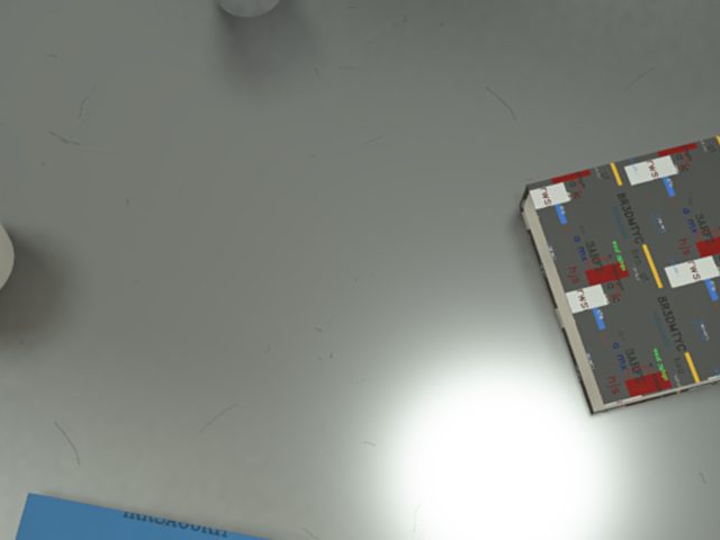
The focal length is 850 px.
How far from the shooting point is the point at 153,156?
22.69 inches

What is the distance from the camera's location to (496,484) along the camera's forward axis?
50.0 cm

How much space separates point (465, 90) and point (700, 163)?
0.16 meters

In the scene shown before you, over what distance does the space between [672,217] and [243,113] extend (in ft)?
0.94

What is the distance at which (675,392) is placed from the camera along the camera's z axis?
0.51 metres

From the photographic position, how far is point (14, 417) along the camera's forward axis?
0.52 m

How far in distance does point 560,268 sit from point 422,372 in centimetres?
10.4

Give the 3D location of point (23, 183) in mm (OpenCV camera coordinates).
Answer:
(-230, -59, 574)

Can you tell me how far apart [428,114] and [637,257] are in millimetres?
169

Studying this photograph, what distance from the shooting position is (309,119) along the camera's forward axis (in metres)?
0.58

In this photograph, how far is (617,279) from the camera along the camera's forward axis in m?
0.50

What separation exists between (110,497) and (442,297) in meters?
0.24

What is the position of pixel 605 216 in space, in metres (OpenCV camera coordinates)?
(0.147, -0.032, 0.513)

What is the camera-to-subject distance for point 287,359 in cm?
52.8

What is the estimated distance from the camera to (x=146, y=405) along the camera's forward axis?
52.2 cm

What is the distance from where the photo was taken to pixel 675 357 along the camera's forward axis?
485mm

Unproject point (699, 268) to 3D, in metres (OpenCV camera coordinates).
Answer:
(0.197, -0.001, 0.501)
